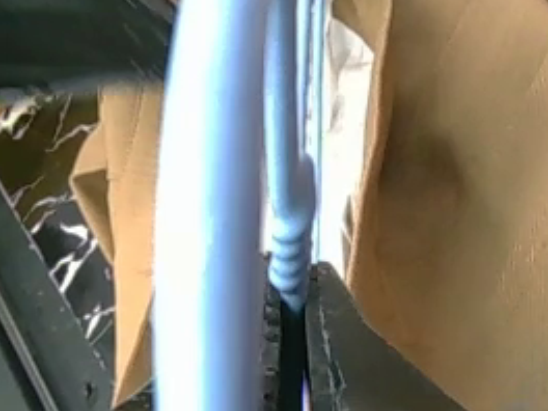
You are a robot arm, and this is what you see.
Q: From where this photo was taken, how far away is pixel (206, 281) (centimetres)?
A: Approximately 5.3cm.
Q: Compute the depth of pixel (337, 279) in camera coordinates. I need it in centimetres.
A: Approximately 13.0cm.
Q: Find the depth of pixel (310, 281). I need it in centimetres.
A: Approximately 11.8cm.
Q: Is pixel (457, 345) further away from the camera than pixel (125, 277)?
A: No.
Q: Is distance camera to pixel (88, 88) smaller than 50cm?
A: Yes.
Q: camera to pixel (482, 360) distance pls
I need it in centimetres.
A: Approximately 25.0cm.
